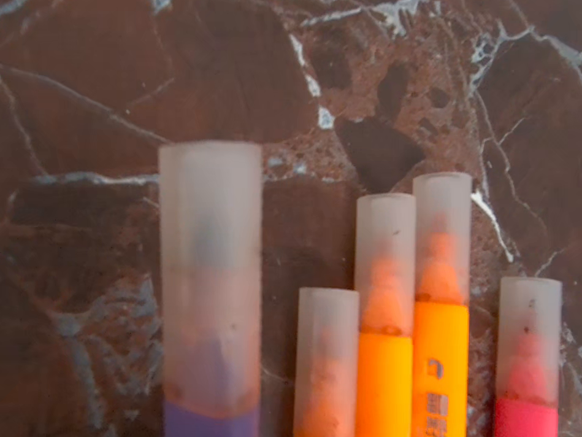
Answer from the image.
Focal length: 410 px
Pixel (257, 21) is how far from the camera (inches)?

Its depth is about 5 in.

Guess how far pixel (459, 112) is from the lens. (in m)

About 0.15 m from the camera.

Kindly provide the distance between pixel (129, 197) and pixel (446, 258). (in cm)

Estimated: 9 cm.

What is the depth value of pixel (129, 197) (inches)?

Pixel (129, 197) sits about 4 in away.

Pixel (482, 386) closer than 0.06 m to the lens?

No.

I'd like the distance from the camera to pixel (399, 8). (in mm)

148 mm, roughly.

